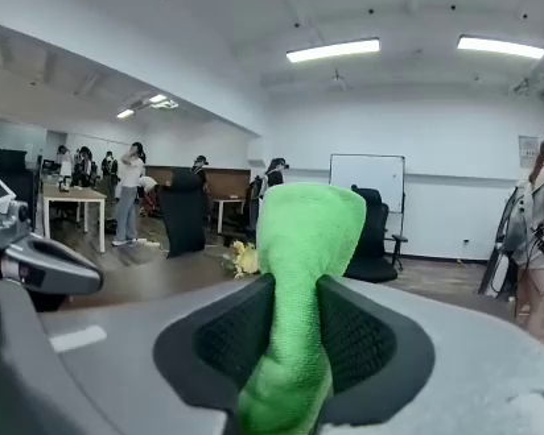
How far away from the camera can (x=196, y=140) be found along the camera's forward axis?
478.5cm

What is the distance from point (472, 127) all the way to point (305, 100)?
302.9 centimetres

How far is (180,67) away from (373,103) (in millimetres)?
3062

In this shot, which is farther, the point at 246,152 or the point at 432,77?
the point at 246,152

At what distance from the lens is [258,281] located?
99 mm

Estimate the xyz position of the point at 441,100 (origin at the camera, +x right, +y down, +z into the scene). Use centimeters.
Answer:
(277.4, -181.7, 221.4)

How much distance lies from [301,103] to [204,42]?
2.062 m

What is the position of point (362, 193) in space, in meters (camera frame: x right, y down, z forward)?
(0.938, -0.235, 1.938)

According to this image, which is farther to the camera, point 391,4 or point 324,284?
point 391,4

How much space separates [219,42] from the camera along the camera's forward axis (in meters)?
2.333

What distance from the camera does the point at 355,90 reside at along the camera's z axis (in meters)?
2.902

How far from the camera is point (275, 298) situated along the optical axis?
0.343 feet

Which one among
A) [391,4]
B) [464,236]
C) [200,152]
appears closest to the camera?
[391,4]

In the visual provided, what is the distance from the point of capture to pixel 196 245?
5.040 ft

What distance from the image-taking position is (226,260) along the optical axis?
77.6 centimetres

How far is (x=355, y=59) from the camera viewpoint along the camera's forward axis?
2.338m

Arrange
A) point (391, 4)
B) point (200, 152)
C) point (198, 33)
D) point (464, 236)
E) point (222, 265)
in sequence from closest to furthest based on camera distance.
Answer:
point (222, 265), point (391, 4), point (198, 33), point (464, 236), point (200, 152)

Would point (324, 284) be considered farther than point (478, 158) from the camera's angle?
No

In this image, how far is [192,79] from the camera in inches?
87.25

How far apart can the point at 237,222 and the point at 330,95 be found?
308.8 centimetres

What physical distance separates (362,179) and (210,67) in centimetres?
289.6

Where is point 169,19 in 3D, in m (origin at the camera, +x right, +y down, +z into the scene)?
(-1.364, -2.315, 1.599)

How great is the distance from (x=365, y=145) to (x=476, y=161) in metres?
1.878
